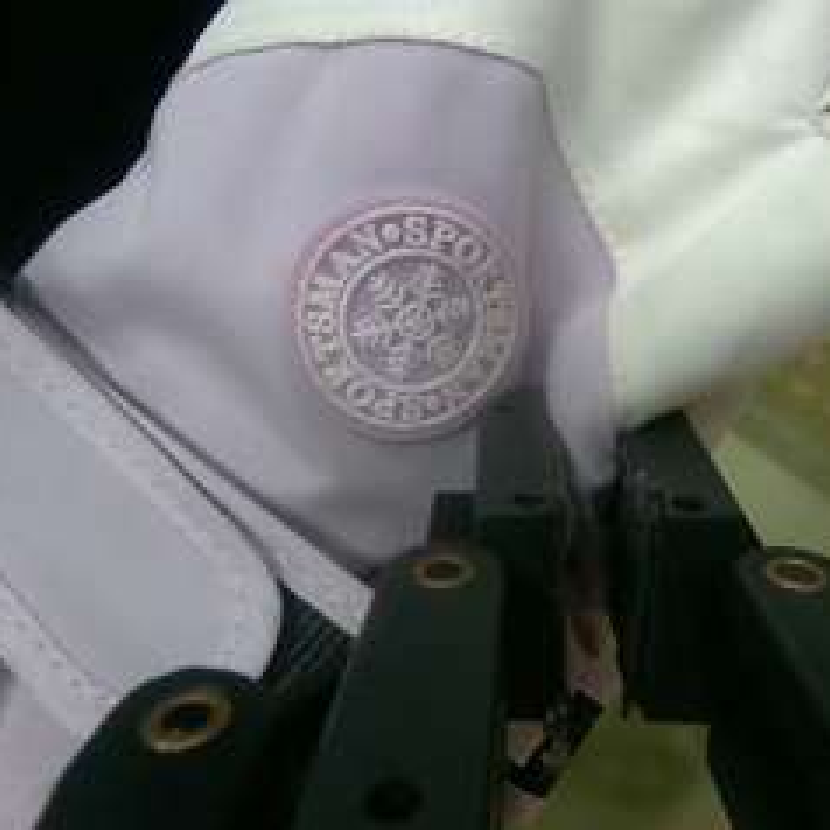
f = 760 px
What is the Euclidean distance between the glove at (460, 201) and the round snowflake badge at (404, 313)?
1.5 centimetres
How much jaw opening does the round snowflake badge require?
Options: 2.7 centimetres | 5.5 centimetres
2.7 centimetres
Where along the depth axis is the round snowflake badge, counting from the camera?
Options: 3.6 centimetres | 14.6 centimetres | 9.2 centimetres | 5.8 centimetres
9.2 centimetres
